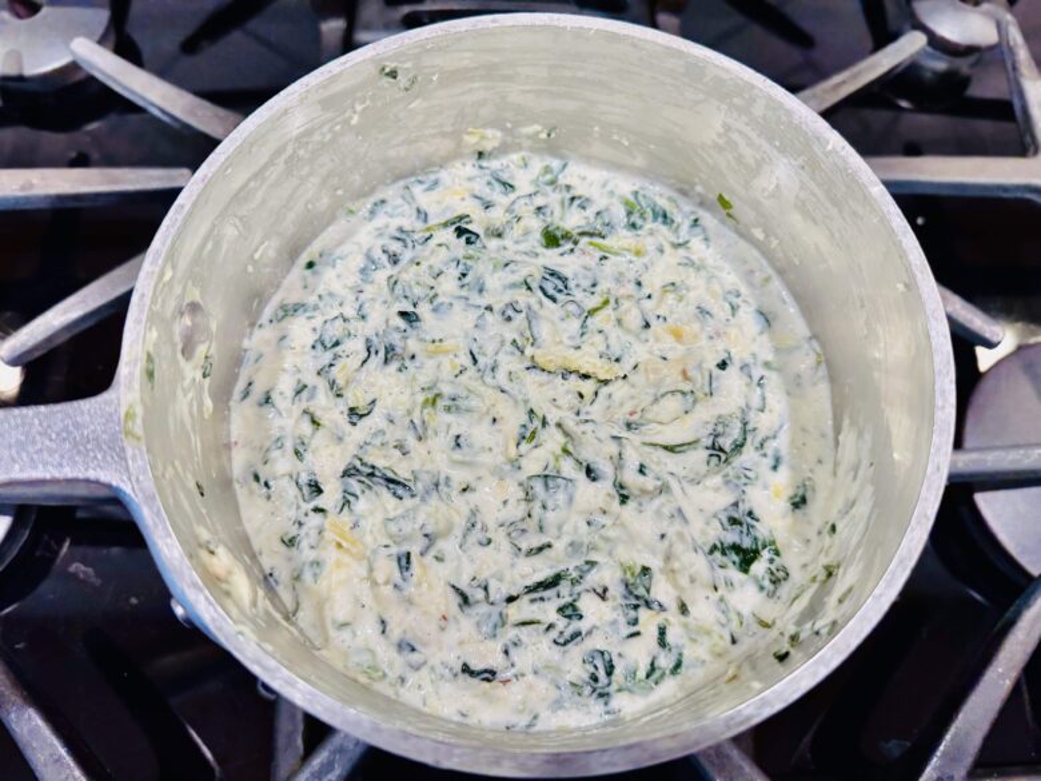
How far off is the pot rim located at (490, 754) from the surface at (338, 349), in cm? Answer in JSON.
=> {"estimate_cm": 14}
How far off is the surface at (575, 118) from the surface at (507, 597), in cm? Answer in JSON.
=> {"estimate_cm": 16}
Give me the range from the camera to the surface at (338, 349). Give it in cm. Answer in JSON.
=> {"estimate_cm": 41}
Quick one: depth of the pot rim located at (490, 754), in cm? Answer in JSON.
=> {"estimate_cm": 31}
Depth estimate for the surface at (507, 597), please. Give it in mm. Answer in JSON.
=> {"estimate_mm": 371}
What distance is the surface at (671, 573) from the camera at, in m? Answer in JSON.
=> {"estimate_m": 0.38}
